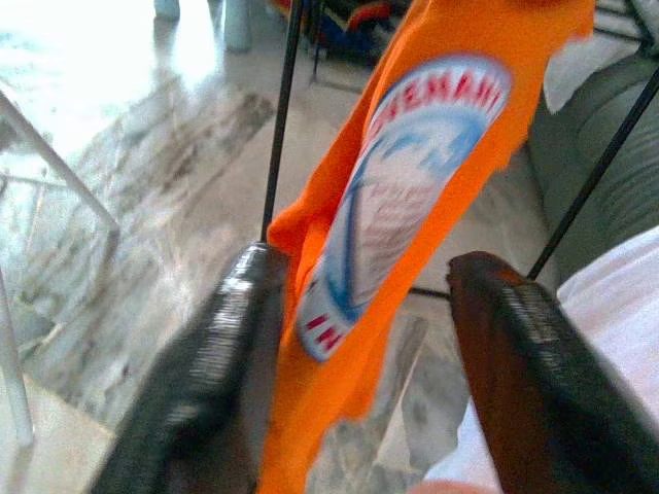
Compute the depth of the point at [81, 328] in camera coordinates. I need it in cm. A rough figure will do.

Depth: 73 centimetres.

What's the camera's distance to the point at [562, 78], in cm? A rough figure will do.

It's about 88 centimetres away.

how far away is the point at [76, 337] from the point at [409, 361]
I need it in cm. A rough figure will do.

~60 centimetres

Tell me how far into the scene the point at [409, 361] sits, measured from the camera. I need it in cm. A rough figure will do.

Maybe 80 centimetres.

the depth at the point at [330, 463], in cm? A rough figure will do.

About 68 centimetres.

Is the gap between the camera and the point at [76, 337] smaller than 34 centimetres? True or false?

False.

